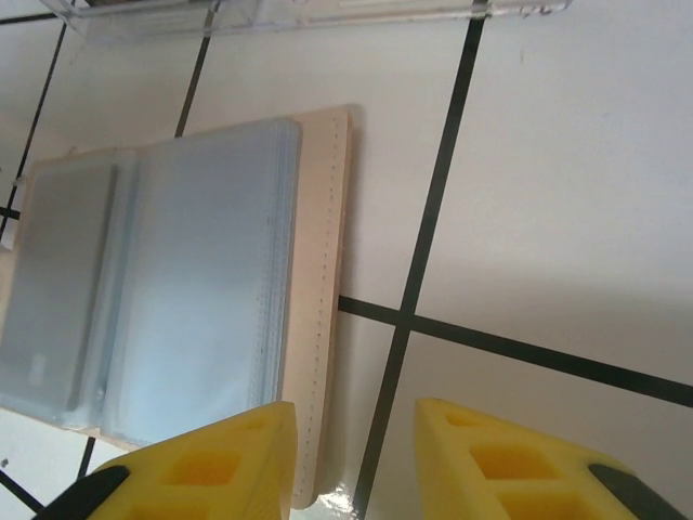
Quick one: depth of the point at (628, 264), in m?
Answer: 0.087m
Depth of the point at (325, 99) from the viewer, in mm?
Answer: 128mm
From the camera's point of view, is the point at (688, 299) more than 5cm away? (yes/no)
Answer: yes
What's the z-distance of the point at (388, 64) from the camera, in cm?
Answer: 12.0cm
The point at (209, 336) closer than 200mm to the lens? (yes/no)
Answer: yes
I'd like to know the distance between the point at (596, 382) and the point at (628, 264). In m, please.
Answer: 0.025m
